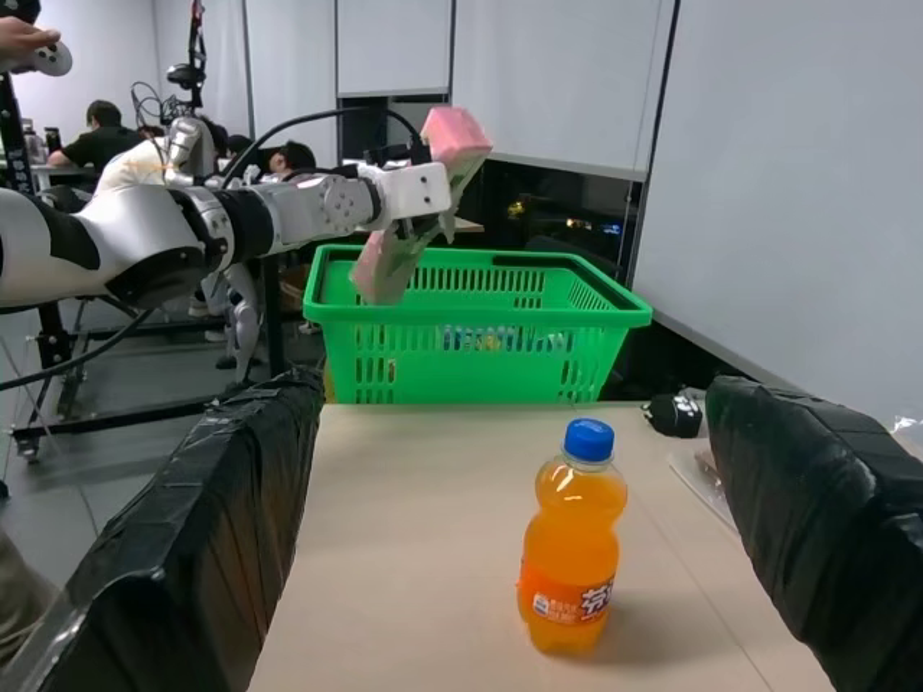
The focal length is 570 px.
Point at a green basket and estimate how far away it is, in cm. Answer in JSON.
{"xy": [488, 327], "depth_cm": 68.1}
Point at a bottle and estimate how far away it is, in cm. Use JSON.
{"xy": [568, 568], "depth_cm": 34.2}
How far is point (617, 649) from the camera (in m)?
0.367
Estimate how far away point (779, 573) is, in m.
0.078
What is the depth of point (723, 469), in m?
0.097
